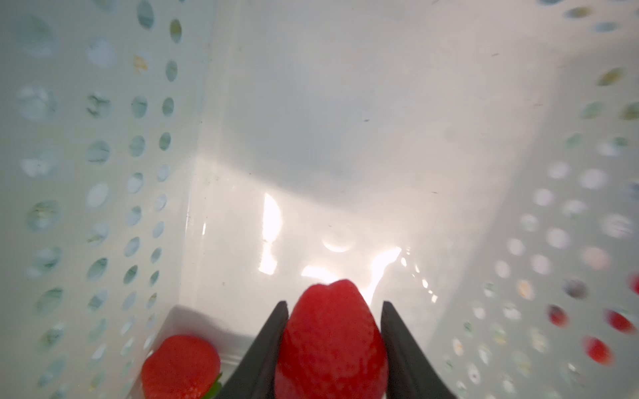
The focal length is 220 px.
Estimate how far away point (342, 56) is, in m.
0.116
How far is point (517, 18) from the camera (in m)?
0.114
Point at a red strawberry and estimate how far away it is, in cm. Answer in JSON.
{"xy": [331, 360], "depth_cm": 6.9}
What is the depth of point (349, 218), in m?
0.142
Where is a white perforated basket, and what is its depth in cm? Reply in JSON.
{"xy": [243, 150], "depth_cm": 12.5}
